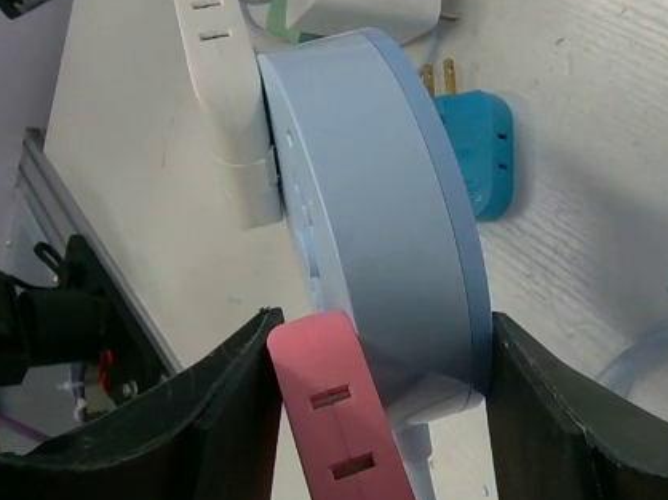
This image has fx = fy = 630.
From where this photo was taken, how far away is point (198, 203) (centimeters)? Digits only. 45.9
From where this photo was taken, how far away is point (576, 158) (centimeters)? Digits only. 24.0
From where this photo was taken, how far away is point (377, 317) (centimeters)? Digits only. 11.7
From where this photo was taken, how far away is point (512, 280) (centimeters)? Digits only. 26.2
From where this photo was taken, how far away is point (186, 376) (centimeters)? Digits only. 10.4
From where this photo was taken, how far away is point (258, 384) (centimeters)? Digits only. 11.1
